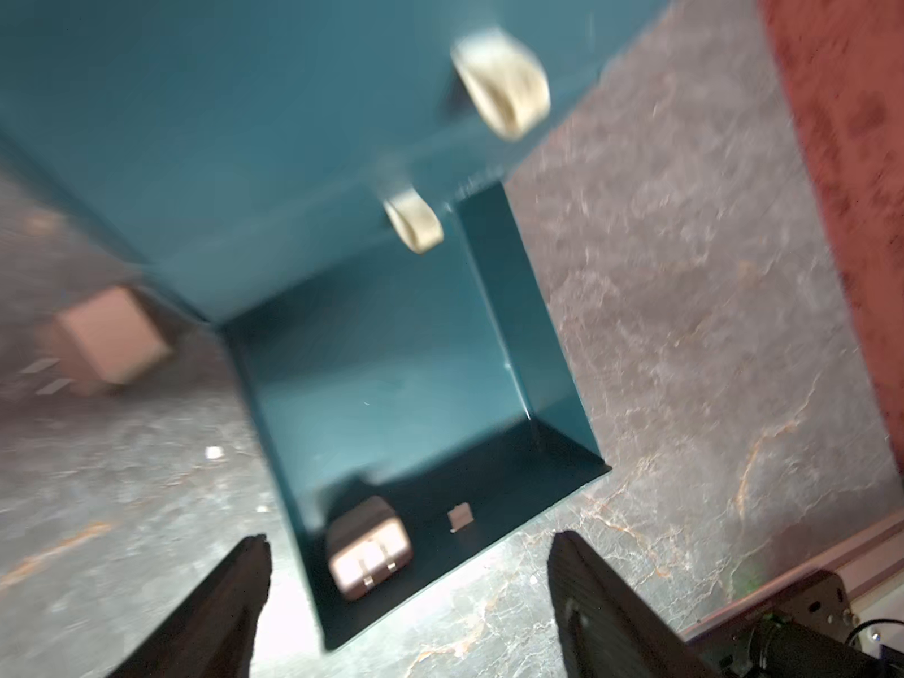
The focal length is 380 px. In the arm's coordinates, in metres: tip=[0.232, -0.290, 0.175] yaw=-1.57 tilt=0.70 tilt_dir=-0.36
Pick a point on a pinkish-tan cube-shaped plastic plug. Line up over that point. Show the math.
Pinkish-tan cube-shaped plastic plug: at (371, 555)
Spot straight below the gripper: (338, 464)
Gap right in the image ~ 0.014 m
Gap up in the image ~ -0.039 m
Image right, in the arm's axes = (cos(yaw), sin(yaw)) = (cos(-1.57), sin(-1.57)) = (0.001, -1.000)
Image up, in the arm's axes = (-sin(yaw), cos(yaw)) = (1.000, 0.001)
Move = gap right * image right + gap up * image up = 0.014 * (0.001, -1.000) + (-0.039) * (1.000, 0.001) = (-0.039, -0.014) m
New position = tip + move = (0.232, -0.290) + (-0.039, -0.014) = (0.193, -0.304) m
Distance to move = sqrt((-0.039)**2 + (-0.014)**2) = 0.041 m
Lined up to begin with (within 0.02 m)? 0.041 >= 0.02, so no
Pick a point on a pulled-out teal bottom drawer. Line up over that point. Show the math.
Pulled-out teal bottom drawer: at (516, 304)
Spot straight below the gripper: (338, 464)
Gap right in the image ~ 0.117 m
Gap up in the image ~ 0.101 m
Image right, in the arm's axes = (cos(yaw), sin(yaw)) = (cos(-1.57), sin(-1.57)) = (0.001, -1.000)
Image up, in the arm's axes = (-sin(yaw), cos(yaw)) = (1.000, 0.001)
Move = gap right * image right + gap up * image up = 0.117 * (0.001, -1.000) + 0.101 * (1.000, 0.001) = (0.101, -0.117) m
New position = tip + move = (0.232, -0.290) + (0.101, -0.117) = (0.333, -0.407) m
Distance to move = sqrt(0.101**2 + (-0.117)**2) = 0.155 m
Lined up to begin with (within 0.02 m)? 0.155 >= 0.02, so no
